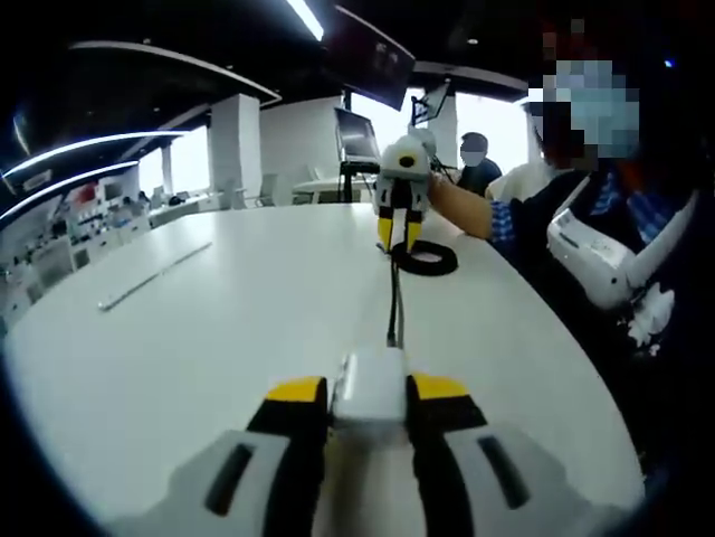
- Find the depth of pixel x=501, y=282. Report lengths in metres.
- 0.256 m
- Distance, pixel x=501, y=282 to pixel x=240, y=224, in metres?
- 0.650 m
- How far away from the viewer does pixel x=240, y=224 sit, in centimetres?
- 61.3 cm
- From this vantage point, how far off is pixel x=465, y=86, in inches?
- 136.0 in
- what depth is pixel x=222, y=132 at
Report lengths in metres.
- 3.453 m
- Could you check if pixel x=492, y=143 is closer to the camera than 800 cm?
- Yes
